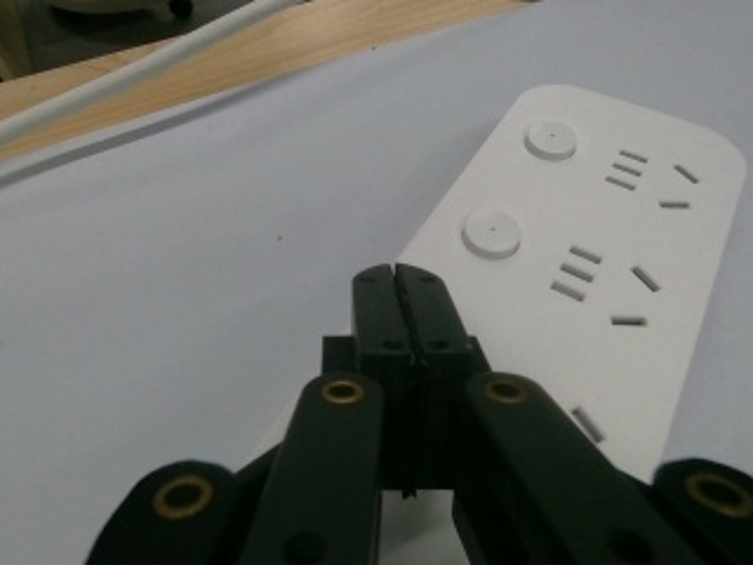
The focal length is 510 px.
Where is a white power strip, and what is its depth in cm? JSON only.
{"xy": [570, 236], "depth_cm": 12.8}
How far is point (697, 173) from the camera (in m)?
0.14
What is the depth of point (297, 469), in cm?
5.7
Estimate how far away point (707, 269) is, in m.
0.12
